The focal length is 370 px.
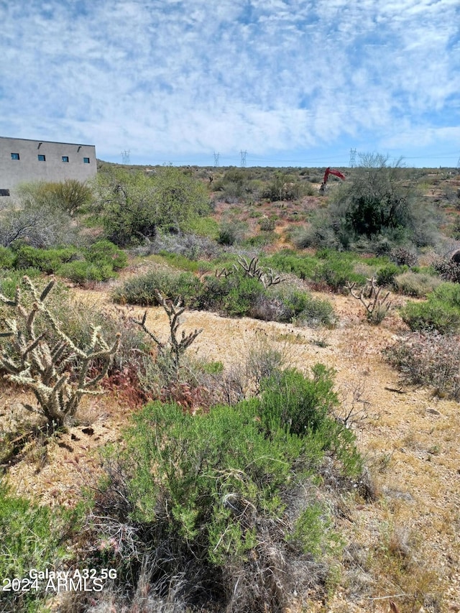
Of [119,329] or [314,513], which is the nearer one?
[314,513]

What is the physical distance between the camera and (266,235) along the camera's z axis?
1894 centimetres

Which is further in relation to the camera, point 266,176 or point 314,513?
point 266,176

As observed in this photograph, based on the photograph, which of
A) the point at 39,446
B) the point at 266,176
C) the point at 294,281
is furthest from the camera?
the point at 266,176

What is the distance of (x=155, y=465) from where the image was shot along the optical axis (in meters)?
2.90

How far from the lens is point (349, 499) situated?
288 cm

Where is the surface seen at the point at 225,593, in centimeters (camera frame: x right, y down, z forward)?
(-3, 161, 209)

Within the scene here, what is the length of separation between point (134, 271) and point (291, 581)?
994 cm

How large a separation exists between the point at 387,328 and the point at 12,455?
263 inches

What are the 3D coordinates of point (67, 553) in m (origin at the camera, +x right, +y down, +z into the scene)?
(-0.91, 1.39, 2.10)

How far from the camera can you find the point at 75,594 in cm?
198

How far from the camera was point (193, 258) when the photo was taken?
13148mm

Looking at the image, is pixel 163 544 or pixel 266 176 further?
pixel 266 176

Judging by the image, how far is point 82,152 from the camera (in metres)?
35.6

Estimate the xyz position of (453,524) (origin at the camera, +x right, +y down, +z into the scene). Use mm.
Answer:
(1632, 1598, 2729)

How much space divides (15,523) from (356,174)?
19.3 meters

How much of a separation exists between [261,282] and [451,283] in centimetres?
529

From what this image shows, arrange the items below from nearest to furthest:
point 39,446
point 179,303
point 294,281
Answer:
point 39,446 < point 179,303 < point 294,281

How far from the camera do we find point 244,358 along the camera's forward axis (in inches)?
208

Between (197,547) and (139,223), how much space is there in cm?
1432

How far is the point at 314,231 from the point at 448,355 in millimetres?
13262

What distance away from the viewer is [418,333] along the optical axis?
20.1 feet

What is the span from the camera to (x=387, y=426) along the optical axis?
13.3ft
